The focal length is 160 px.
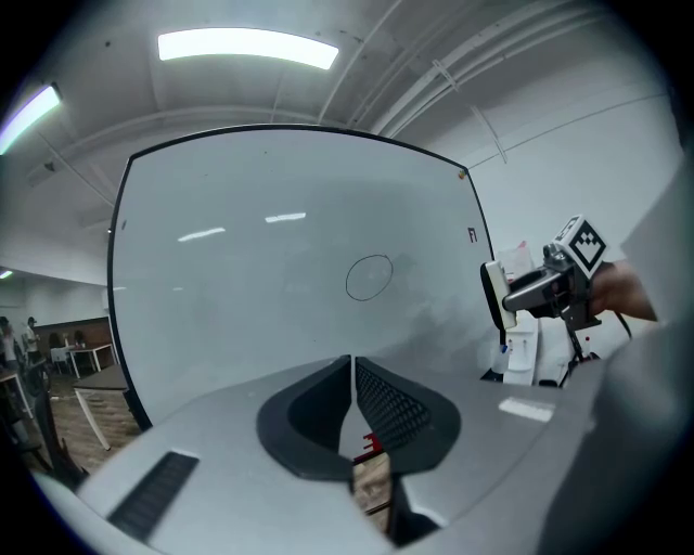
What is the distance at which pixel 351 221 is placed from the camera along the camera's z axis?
13.95 inches

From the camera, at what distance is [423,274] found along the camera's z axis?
1.347ft

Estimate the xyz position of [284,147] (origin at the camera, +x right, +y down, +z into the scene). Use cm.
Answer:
(-15.0, -30.5, 31.6)

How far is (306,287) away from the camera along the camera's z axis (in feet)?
1.009

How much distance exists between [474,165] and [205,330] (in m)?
2.043

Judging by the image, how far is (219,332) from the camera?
244mm

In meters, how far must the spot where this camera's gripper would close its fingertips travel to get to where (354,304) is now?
0.227

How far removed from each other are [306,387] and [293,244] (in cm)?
27.9

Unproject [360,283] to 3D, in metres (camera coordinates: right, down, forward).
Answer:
(0.027, 0.016, 0.347)

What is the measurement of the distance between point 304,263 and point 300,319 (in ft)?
0.349

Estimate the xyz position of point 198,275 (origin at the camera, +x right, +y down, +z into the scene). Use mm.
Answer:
(-274, 0, 240)

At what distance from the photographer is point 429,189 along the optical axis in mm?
463

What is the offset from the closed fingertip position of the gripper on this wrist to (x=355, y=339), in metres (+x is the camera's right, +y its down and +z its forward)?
(0.007, 0.081, 0.220)

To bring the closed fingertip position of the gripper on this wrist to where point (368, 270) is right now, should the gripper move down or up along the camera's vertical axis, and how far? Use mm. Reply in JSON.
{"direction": "up", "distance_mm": 66}

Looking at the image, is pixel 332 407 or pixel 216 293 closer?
pixel 332 407

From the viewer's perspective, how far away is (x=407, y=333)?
1.231 ft

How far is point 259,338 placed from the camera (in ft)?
0.882

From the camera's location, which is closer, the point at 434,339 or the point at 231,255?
the point at 231,255

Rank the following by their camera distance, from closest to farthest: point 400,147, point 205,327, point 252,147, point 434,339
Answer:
1. point 205,327
2. point 252,147
3. point 434,339
4. point 400,147

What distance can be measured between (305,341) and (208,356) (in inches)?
7.43

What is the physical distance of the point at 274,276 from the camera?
0.290 m

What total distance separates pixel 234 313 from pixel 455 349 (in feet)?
1.942

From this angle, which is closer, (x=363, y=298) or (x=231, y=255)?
(x=231, y=255)

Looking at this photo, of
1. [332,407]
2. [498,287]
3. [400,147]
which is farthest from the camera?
[400,147]

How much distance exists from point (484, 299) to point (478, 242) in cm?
22.3

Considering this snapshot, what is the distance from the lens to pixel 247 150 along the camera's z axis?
286mm

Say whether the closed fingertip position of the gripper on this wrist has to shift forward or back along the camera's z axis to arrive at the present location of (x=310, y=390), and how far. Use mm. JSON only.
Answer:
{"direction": "back", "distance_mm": 42}
